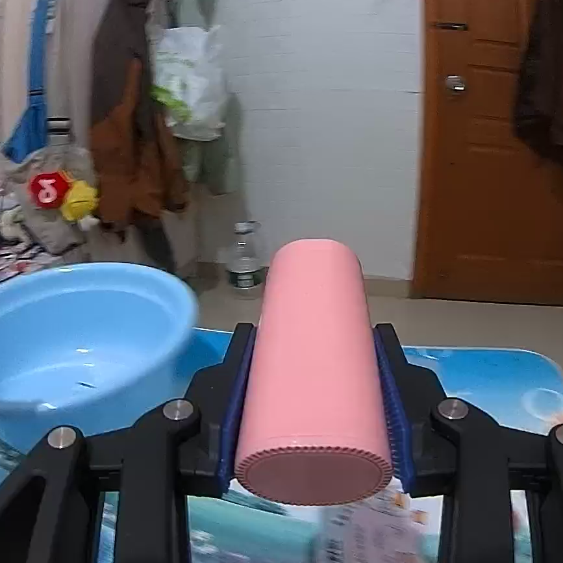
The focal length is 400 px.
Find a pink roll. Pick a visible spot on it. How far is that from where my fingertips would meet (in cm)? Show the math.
Where the fingertips would meet: pixel (316, 339), depth ≈ 12.9 cm
Pink roll: pixel (313, 430), depth ≈ 7.0 cm
Ahead = object depth − fingertip depth = 7.0 − 12.9 = -5.9 cm
Right of the fingertips ≈ -0.1 cm
Down from the fingertips ≈ 0.2 cm
Distance = √(ahead² + right² + down²) = √((-5.9)² + (-0.1)² + 0.2²) = 5.9 cm
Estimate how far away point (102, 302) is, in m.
0.392
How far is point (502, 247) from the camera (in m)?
1.507
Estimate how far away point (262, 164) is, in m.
1.654
